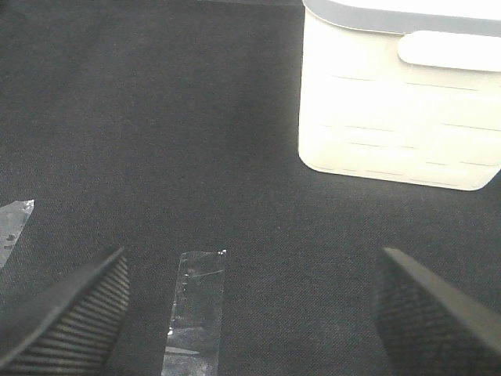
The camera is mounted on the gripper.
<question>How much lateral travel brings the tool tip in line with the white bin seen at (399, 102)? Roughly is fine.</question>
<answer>13 centimetres to the right</answer>
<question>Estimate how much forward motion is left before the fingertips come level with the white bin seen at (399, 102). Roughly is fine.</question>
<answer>24 centimetres</answer>
